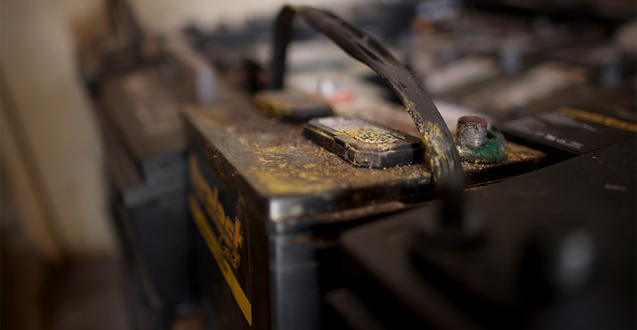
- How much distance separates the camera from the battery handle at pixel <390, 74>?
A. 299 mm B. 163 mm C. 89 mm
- A
